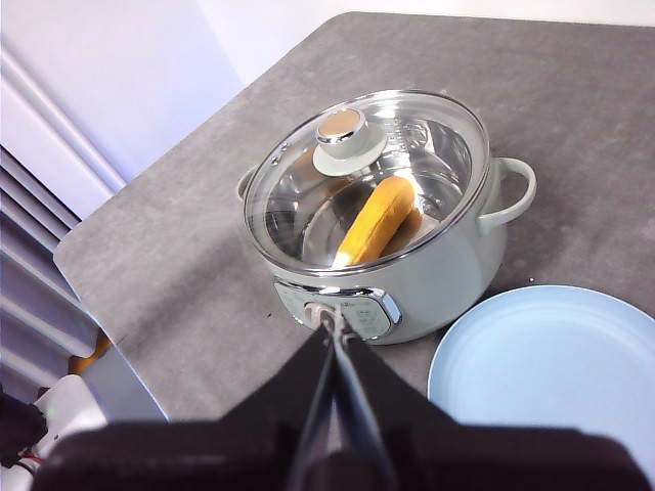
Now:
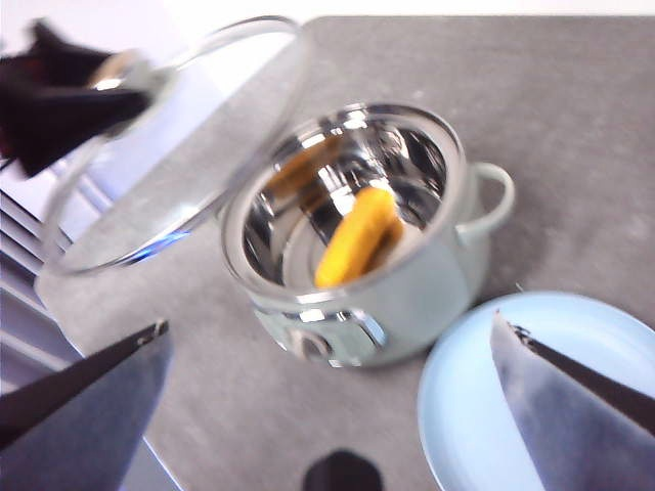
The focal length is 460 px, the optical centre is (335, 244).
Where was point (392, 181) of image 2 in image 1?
[415, 172]
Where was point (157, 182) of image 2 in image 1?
[179, 162]
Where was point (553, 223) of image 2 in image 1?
[568, 221]
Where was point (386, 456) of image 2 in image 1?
hidden
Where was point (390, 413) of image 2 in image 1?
hidden
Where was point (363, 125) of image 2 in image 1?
[391, 115]
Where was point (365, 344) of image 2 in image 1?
[381, 320]
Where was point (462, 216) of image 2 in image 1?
[482, 207]
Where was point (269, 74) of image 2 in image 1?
[295, 64]
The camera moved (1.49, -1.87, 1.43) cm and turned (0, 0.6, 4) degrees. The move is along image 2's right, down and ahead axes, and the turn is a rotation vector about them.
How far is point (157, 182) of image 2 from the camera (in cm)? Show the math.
Match in image 1: (179, 162)
Lens distortion: small
Without the rotation = (179, 162) rotated by (0, -0.6, -4) degrees = (168, 173)
Parallax in x = 168 - 157 = 11 px
Pixels from centre = 168 - 335 = -167 px
Depth = (focal length * move right - pixels from centre * move ahead) / parallax = (460 * 1.49 - (-167) * 1.43) / 11 = (685.4 - (-238.81)) / 11 = 924.21 / 11 = 84.0 cm
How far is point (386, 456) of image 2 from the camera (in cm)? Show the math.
Match in image 1: hidden, so can't triangulate
Depth by eye: about 39.3 cm
